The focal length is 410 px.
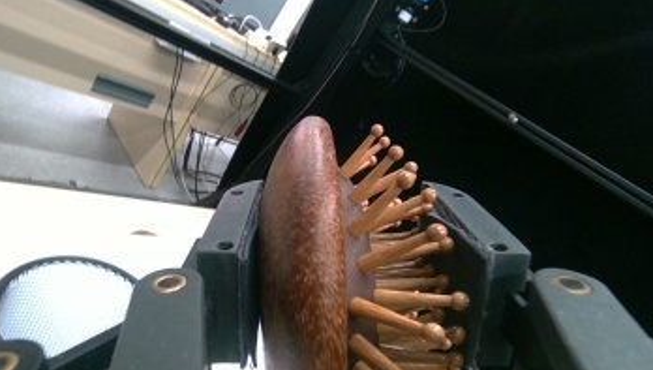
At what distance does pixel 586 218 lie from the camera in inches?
42.10

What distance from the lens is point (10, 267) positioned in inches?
12.29

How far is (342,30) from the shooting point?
4.600 ft

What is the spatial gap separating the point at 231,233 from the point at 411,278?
0.043m

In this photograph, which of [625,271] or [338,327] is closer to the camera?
[338,327]

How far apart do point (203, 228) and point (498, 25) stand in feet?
3.768

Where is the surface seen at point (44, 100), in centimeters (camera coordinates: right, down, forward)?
(-125.5, -37.6, 172.6)

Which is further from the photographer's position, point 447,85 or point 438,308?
point 447,85

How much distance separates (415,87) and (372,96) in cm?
16.6

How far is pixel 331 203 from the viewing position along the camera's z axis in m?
0.082

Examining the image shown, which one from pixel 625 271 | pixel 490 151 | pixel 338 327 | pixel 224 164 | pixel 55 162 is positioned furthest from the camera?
pixel 224 164

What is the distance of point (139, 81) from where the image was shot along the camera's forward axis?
1400 millimetres

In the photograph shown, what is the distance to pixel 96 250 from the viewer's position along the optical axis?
0.385 metres

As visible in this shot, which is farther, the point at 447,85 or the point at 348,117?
the point at 348,117

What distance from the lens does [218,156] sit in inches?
77.81

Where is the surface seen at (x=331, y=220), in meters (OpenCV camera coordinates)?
(0.001, 0.007, 0.080)

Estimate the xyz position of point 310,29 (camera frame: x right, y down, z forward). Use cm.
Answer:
(-5.6, -52.0, 136.6)

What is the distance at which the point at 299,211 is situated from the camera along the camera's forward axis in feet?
0.266

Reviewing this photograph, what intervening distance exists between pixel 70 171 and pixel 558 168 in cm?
159.9

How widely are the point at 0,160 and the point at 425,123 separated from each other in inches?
55.90

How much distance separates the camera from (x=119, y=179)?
1.600 m

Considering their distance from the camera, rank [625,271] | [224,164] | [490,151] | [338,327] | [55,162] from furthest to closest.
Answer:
[224,164] > [55,162] > [490,151] > [625,271] > [338,327]

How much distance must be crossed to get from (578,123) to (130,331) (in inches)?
49.61
